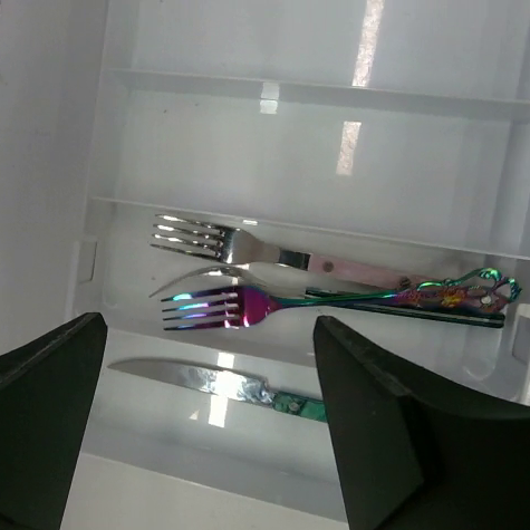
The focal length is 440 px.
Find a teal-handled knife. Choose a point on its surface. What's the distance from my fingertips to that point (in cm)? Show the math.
Where the fingertips would meet: pixel (208, 324), depth ≈ 14.9 cm
Teal-handled knife: pixel (206, 378), depth ≈ 29.6 cm
Ahead = object depth - fingertip depth = 29.6 - 14.9 = 14.7 cm
Right of the fingertips ≈ -0.6 cm
Down from the fingertips ≈ 5.4 cm
Distance = √(ahead² + right² + down²) = √(14.7² + (-0.6)² + 5.4²) = 15.7 cm
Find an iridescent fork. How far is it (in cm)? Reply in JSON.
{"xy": [229, 307], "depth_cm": 28.2}
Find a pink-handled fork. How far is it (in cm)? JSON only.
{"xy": [251, 251], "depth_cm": 27.9}
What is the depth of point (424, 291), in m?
0.26
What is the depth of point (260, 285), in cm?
28.2
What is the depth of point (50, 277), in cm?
31.8
